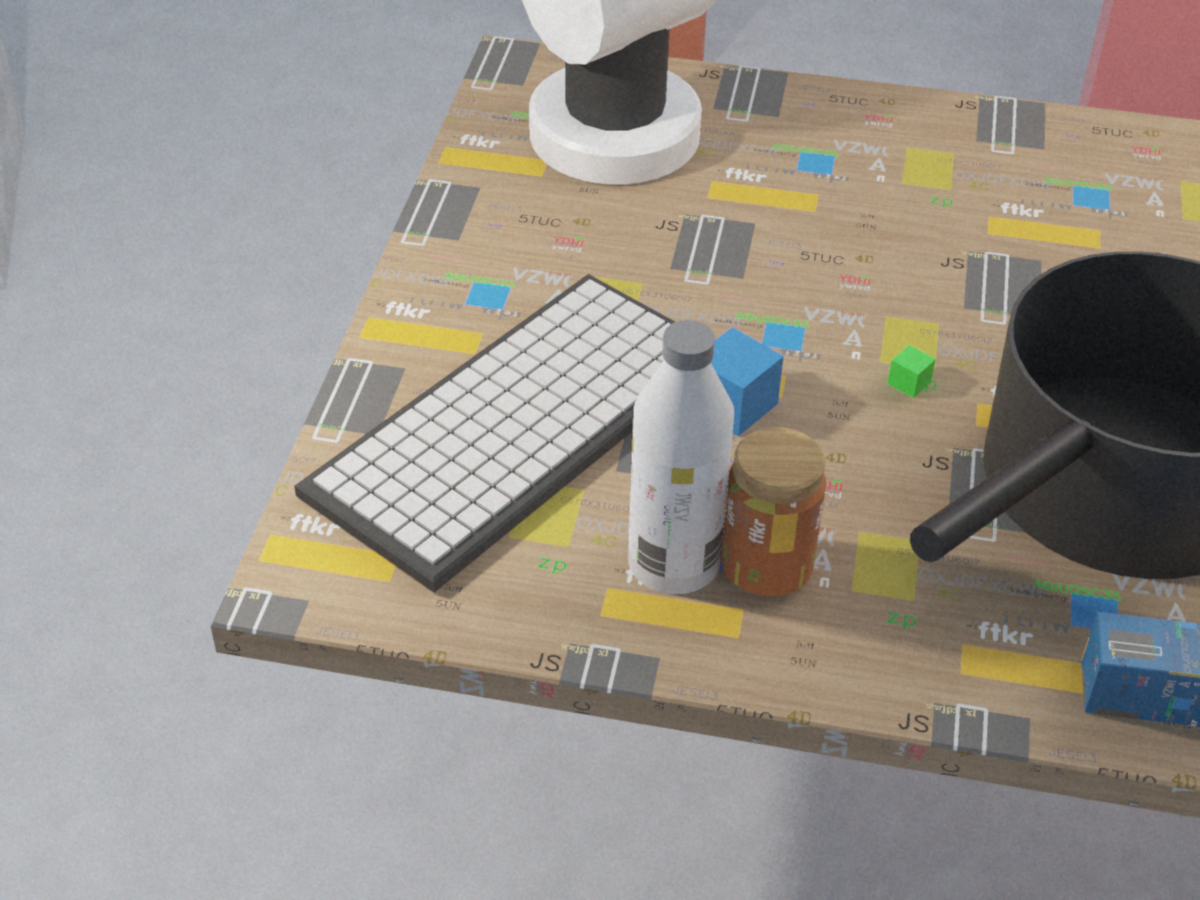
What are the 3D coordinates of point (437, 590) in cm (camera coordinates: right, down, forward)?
(-10.4, 9.0, 111.9)

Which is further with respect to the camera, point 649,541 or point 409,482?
point 409,482

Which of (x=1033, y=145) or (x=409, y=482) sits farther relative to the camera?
(x=1033, y=145)

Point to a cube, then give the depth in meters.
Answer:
(747, 376), 1.201 meters

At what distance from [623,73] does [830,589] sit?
489 mm

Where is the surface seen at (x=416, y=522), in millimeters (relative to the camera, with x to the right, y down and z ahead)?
(-120, 47, 1142)

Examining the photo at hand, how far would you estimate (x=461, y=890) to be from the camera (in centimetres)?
168.4

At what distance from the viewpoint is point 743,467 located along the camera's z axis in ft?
3.477

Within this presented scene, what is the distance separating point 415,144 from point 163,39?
50.4cm

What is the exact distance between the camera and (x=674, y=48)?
267.4 centimetres

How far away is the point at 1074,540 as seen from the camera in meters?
1.133

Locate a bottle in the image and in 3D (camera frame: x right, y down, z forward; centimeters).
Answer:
(680, 465), at (4.8, 0.9, 103.8)

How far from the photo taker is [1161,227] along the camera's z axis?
140.5 centimetres

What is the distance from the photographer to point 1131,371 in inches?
49.65

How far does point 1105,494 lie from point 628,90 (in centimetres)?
53.0

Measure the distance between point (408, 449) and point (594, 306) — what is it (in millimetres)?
198

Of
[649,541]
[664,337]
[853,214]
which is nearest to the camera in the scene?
[664,337]

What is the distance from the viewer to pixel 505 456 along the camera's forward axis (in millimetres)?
1183

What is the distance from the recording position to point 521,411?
121.5 cm
